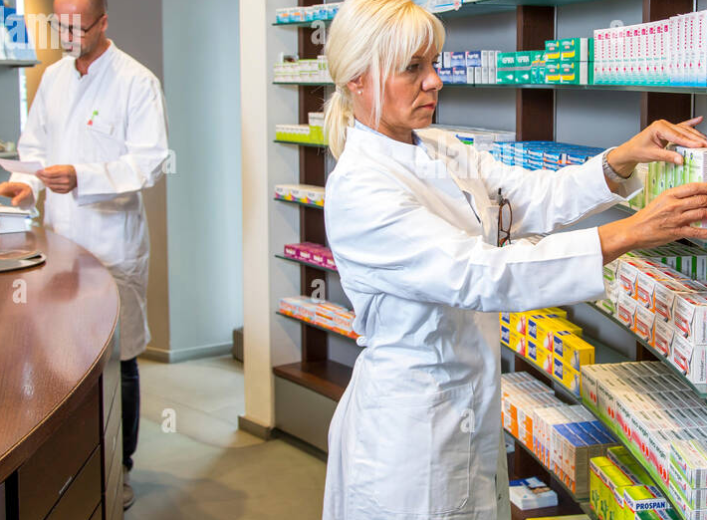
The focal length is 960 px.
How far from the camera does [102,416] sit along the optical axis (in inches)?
107

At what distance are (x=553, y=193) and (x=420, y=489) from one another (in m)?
0.86

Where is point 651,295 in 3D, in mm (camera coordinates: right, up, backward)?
(767, -93, -2410)

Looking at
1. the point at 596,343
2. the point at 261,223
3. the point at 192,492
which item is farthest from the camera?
the point at 261,223

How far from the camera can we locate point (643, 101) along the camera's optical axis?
272 cm

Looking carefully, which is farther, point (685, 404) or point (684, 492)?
point (685, 404)

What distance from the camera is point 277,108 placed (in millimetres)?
5353

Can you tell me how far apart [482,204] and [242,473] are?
295 cm

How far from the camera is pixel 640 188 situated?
2467 mm

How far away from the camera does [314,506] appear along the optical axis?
446 cm

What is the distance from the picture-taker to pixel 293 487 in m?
4.71

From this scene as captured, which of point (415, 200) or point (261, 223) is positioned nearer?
point (415, 200)

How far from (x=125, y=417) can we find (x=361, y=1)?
3132 mm

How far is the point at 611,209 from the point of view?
345 cm

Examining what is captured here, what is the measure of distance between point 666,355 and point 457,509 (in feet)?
2.05

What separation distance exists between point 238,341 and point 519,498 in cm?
363

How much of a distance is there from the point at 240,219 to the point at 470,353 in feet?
16.2

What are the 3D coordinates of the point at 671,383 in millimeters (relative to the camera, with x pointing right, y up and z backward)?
(889, -347, -2624)

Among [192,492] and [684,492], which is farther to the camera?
[192,492]

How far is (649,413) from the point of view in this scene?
2.39m

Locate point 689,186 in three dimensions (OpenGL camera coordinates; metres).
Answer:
(0.70, 0.15, -1.93)

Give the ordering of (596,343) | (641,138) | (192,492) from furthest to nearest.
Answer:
(192,492) → (596,343) → (641,138)

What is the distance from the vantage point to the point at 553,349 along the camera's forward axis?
3.21m
